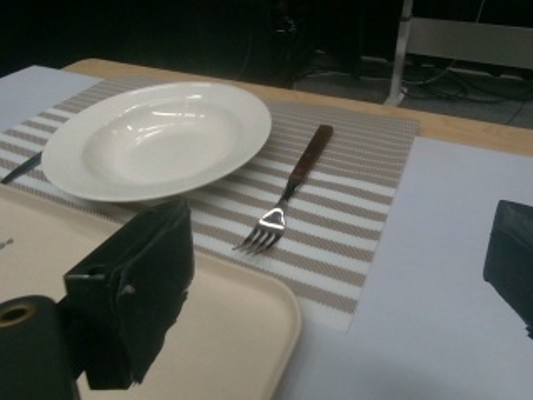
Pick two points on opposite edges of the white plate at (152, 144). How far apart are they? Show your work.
Actual size ≈ 20.7 cm
Edges: (42, 167), (270, 116)
Size in the image = sqrt((270 - 42)^2 + (167 - 116)^2) = 234 px
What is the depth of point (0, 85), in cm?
52.7
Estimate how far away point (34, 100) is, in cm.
48.7
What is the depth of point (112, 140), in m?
0.377
